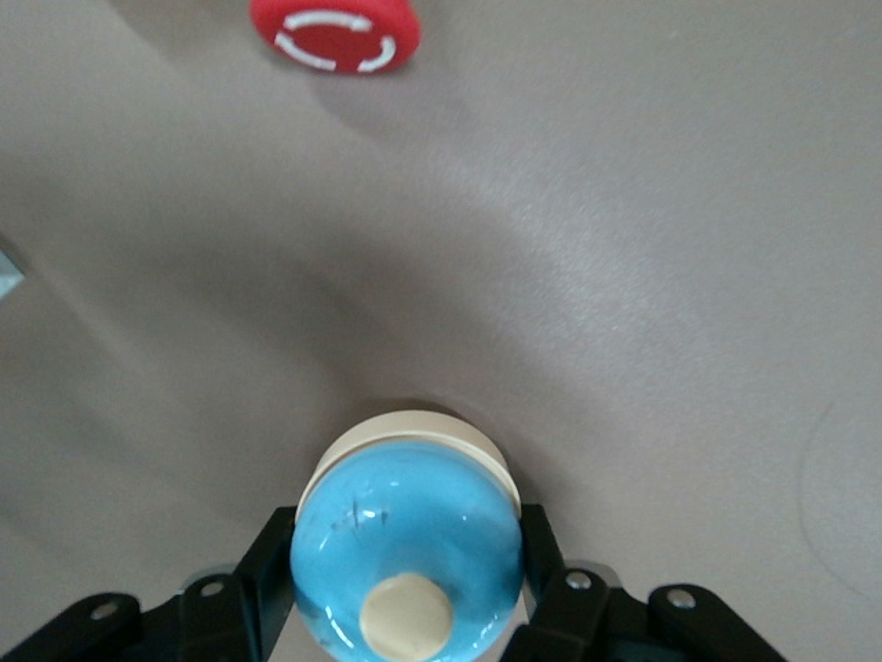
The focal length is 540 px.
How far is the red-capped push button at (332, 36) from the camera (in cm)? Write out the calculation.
Physical size ≈ 3.6 cm
Edge pixels: (262, 36), (419, 36)
Size in pixels = 419 - 262 = 157 px
Distance from the camera = focal length · physical size / size in pixels = 540 · 3.6 / 157 = 12.4 cm
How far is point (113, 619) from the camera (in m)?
0.100
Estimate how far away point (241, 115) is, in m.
0.143
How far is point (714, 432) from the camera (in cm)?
15.8
